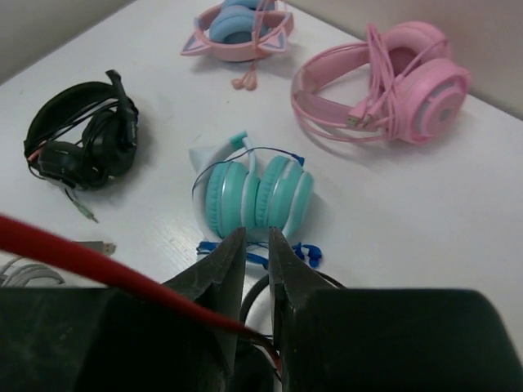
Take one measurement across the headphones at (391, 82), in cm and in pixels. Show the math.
True span ~ 21.8 cm
Endpoints: (292, 82), (470, 82)
Span in the image = 470 - 292 = 178 px
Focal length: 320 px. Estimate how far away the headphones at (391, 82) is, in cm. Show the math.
Depth = focal length * true span / span in the image = 320 * 21.8 / 178 = 39.2 cm
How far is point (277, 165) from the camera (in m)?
0.352
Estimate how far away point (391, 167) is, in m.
0.423
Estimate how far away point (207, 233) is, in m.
0.354
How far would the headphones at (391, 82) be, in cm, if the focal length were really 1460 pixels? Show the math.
Depth = focal length * true span / span in the image = 1460 * 21.8 / 178 = 178.8 cm
